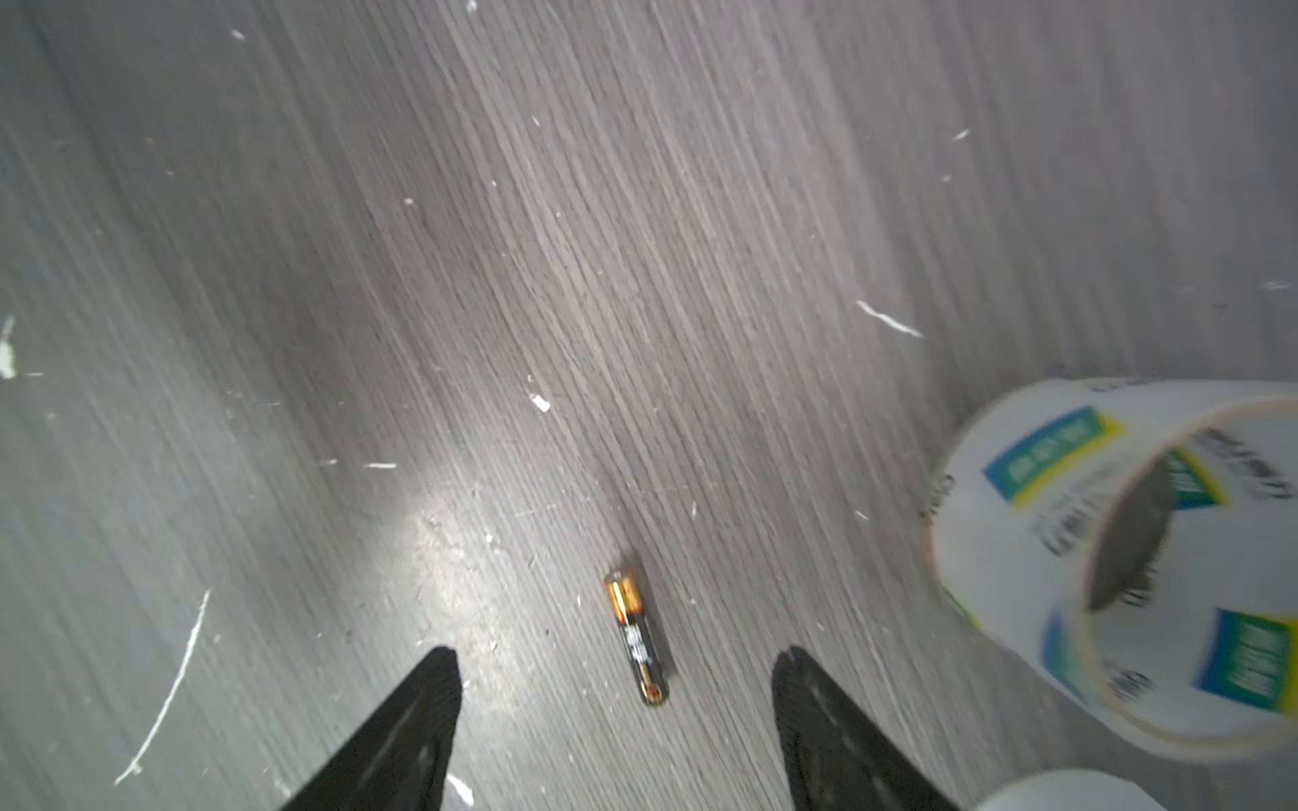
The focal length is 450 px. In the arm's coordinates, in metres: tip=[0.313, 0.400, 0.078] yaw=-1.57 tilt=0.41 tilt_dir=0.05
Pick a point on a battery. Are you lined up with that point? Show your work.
Battery: pixel (619, 584)
Going straight down, the gripper lands at: (618, 556)
Gap right in the picture ≈ 0.000 m
Gap up in the picture ≈ -0.006 m
Picture right, in the arm's axes = (cos(yaw), sin(yaw)) = (cos(-1.57), sin(-1.57)) = (0.001, -1.000)
Picture up, in the arm's axes = (-sin(yaw), cos(yaw)) = (1.000, 0.001)
Move = gap right * picture right + gap up * picture up = 0.000 * (0.001, -1.000) + (-0.006) * (1.000, 0.001) = (-0.006, 0.000) m
Goal = tip + move = (0.313, 0.400) + (-0.006, 0.000) = (0.307, 0.400) m
Distance to move = sqrt((-0.006)^2 + 0.000^2) = 0.006 m
Lined up (within 0.02 m)? 0.006 < 0.02, so yes
